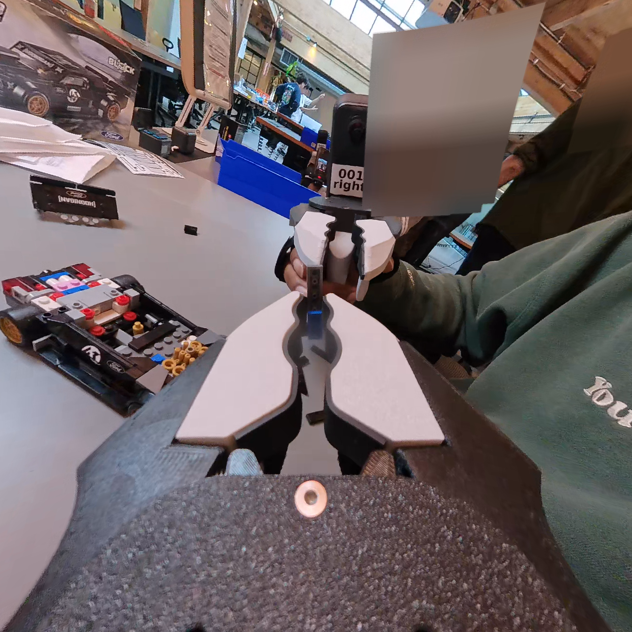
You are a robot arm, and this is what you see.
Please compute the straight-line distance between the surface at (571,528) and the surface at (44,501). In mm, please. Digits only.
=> 273
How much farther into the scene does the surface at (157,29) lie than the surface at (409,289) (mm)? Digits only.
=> 3662
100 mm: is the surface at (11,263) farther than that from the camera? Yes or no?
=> yes
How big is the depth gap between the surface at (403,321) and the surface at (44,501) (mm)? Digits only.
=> 256
